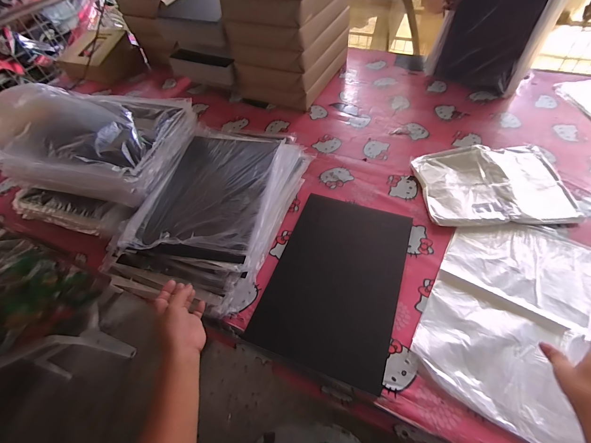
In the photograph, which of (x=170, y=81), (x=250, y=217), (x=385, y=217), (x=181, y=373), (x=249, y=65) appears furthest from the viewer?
(x=170, y=81)

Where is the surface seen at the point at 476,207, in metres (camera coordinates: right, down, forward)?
(0.414, -0.033, 0.654)

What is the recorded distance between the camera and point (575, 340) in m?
0.473

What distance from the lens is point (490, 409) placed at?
438mm

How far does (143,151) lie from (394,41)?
1.746 meters

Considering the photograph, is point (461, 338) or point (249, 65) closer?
point (461, 338)

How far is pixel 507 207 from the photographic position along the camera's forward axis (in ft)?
2.116

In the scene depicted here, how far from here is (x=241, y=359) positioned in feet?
4.363

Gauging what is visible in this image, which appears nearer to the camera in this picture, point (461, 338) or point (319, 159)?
point (461, 338)

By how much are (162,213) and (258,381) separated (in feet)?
3.107

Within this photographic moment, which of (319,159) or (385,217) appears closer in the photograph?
(385,217)

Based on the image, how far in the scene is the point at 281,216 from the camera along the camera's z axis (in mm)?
673

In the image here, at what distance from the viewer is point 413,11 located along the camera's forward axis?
153.4 cm

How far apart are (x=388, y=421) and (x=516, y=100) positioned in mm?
1023

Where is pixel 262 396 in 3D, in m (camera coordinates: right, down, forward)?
(-0.141, 0.743, 1.211)

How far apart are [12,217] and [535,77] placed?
5.699 ft

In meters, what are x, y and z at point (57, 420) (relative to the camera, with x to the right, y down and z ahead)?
(-1.091, 0.910, 1.307)

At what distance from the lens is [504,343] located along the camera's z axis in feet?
1.607

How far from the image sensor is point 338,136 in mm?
884

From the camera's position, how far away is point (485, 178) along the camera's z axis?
694 millimetres

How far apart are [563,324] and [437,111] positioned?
66.8cm

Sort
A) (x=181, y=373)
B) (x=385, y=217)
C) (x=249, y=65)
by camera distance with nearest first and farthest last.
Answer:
(x=181, y=373)
(x=385, y=217)
(x=249, y=65)

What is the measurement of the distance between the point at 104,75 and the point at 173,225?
918mm
